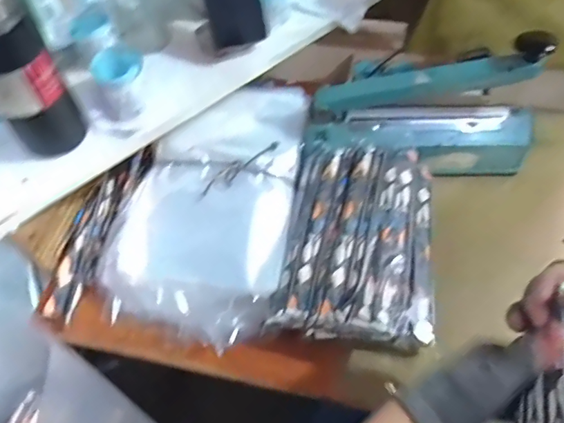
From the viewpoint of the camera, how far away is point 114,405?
0.555 meters

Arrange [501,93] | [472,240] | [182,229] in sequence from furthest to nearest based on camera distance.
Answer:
1. [472,240]
2. [501,93]
3. [182,229]

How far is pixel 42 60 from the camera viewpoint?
1.600 feet

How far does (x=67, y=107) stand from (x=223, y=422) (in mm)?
598

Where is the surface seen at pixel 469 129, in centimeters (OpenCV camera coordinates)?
(25.2, -11.0, 63.5)

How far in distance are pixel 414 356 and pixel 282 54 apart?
0.451 metres

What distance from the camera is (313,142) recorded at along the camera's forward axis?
2.085 feet

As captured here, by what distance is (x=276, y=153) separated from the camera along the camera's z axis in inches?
24.75

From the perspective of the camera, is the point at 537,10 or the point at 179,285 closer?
the point at 179,285

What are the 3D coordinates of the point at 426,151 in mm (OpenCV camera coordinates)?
(197, -82, 645)

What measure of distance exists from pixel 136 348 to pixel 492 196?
620 millimetres

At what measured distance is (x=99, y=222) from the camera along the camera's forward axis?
2.009 feet

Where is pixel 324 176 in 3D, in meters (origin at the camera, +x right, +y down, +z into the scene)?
(0.054, -0.045, 0.604)

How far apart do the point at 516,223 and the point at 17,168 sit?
0.787 m

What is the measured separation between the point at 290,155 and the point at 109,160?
23.2cm

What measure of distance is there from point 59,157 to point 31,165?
0.035 metres

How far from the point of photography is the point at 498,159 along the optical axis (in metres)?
0.651

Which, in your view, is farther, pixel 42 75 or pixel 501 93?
pixel 501 93

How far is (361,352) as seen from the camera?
550 millimetres

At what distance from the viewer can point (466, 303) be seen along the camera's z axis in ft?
3.280

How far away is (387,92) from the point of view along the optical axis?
2.056ft

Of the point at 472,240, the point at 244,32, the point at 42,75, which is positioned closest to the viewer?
the point at 42,75

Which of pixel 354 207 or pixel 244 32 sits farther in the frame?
pixel 244 32
